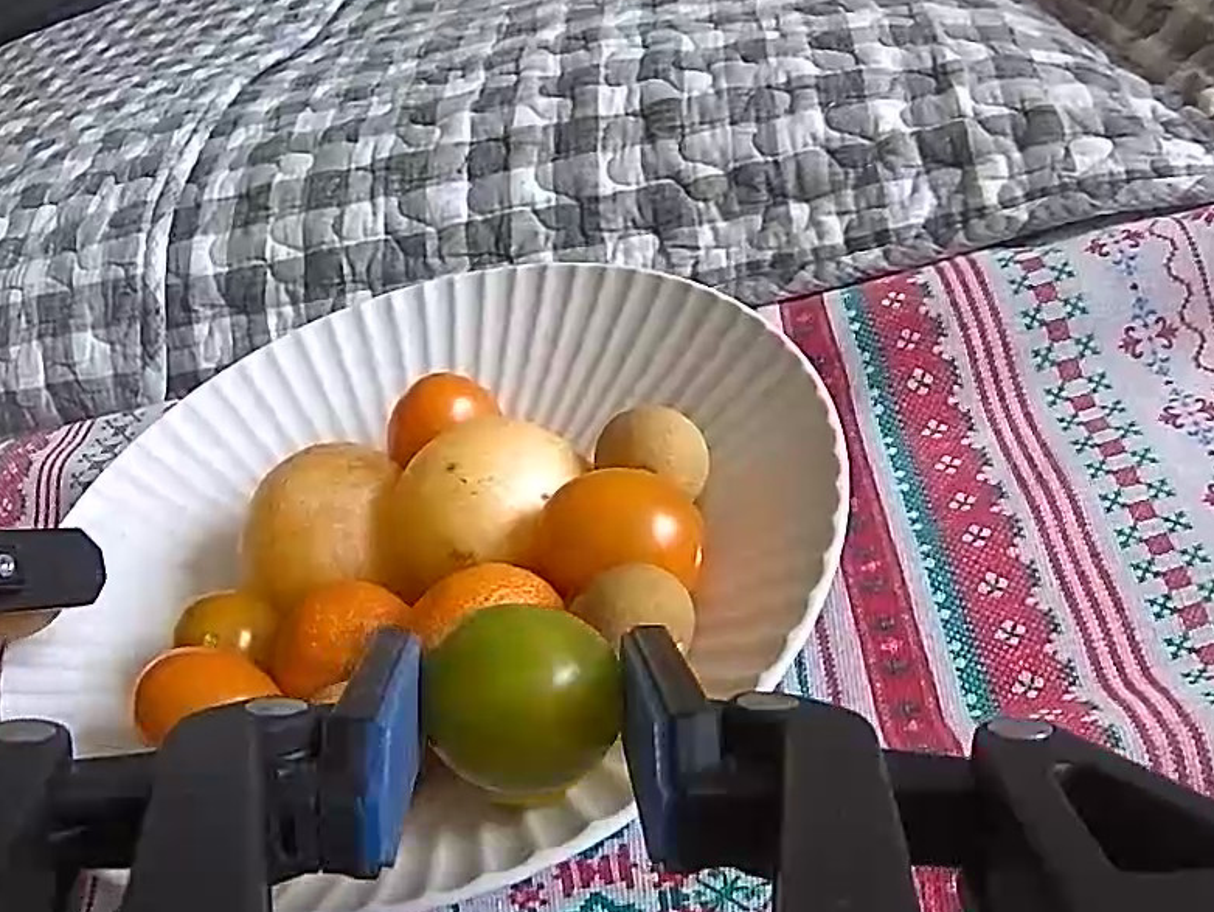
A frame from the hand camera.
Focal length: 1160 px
the green tomato at x=523, y=687_width: 1.4 in
depth at the green tomato at x=523, y=687: 7.8 in
distance from camera to the plate at x=575, y=344: 12.8 in
distance from camera to the grey checked quilt at x=764, y=70: 15.0 in
